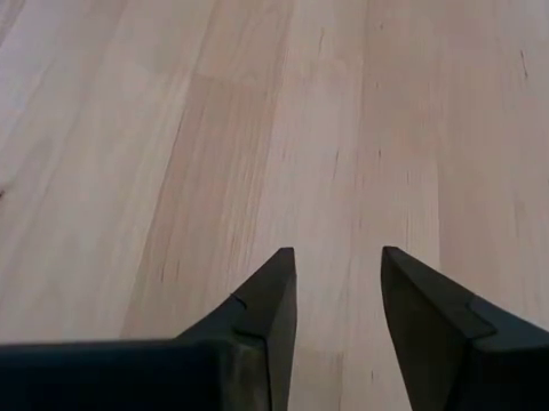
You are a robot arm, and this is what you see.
the spot at pixel (x=324, y=254) distance to camera (m): 0.176
lens-to-spot at pixel (x=378, y=168) distance (m): 0.196
the spot at pixel (x=230, y=373) distance from viewpoint (m): 0.038
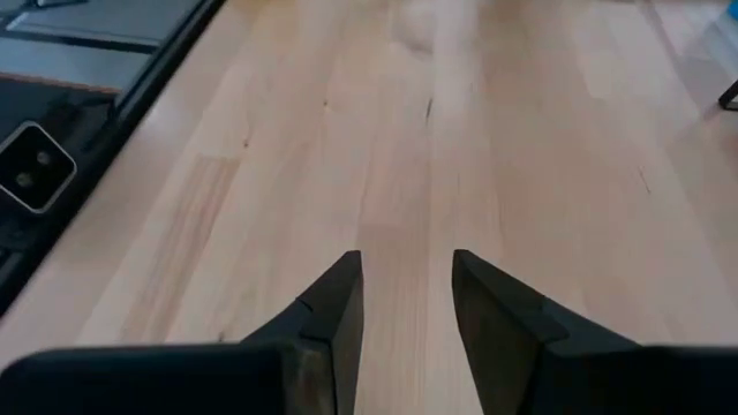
the spot at pixel (x=443, y=129) distance to camera (m): 0.304
lens-to-spot at pixel (x=620, y=294) distance (m): 0.226
the spot at pixel (x=34, y=348) distance from viewpoint (m): 0.196
